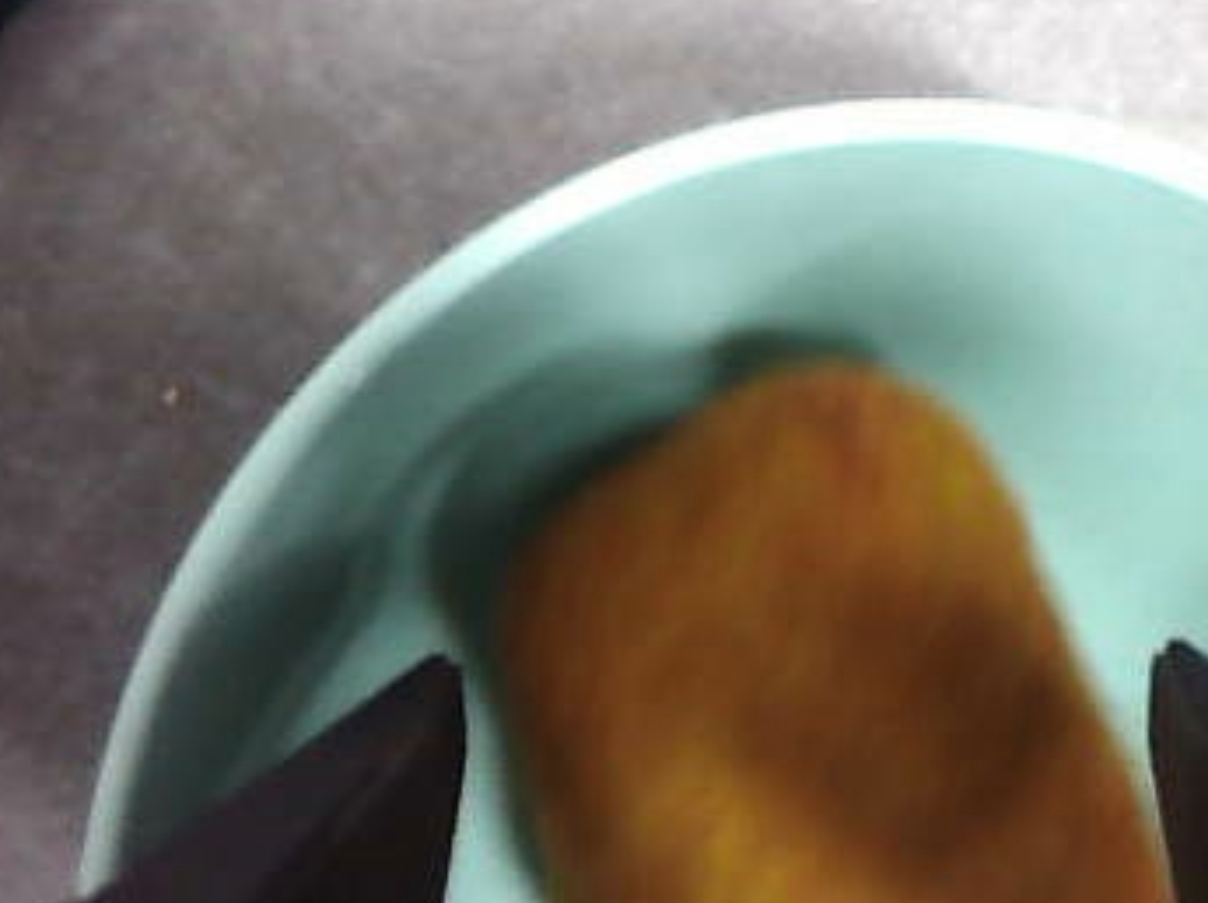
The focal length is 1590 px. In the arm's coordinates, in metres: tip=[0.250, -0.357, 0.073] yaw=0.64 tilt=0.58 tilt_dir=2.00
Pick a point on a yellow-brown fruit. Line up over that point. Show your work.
Yellow-brown fruit: pixel (824, 771)
Spot straight below the gripper: (820, 694)
Gap right in the image ~ 0.000 m
Gap up in the image ~ -0.006 m
Image right, in the arm's axes = (cos(yaw), sin(yaw)) = (cos(0.64), sin(0.64)) = (0.802, 0.597)
Image up, in the arm's axes = (-sin(yaw), cos(yaw)) = (-0.597, 0.802)
Move = gap right * image right + gap up * image up = 0.000 * (0.802, 0.597) + (-0.006) * (-0.597, 0.802) = (0.004, -0.005) m
Goal = tip + move = (0.250, -0.357) + (0.004, -0.005) = (0.254, -0.362) m
Distance to move = sqrt(0.004**2 + (-0.005)**2) = 0.006 m
Lined up to begin with (within 0.02 m)? 0.006 < 0.02, so yes
